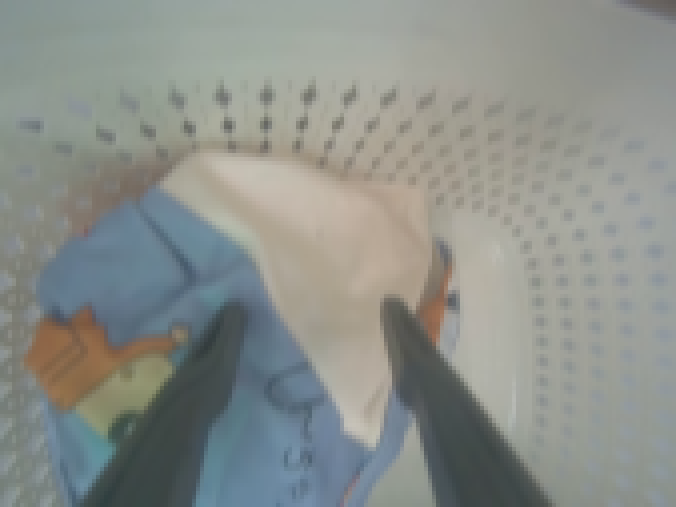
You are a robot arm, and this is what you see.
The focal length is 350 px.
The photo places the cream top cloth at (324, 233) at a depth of 5.5 inches.
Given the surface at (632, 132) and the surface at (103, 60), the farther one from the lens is the surface at (632, 132).
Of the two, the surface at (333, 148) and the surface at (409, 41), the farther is the surface at (333, 148).
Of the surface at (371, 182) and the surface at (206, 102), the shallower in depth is the surface at (206, 102).
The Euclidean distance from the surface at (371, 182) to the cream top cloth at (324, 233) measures 1.9 inches.
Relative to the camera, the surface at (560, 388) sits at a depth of 7.8 inches.
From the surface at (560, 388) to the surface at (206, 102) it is 9.1 inches.
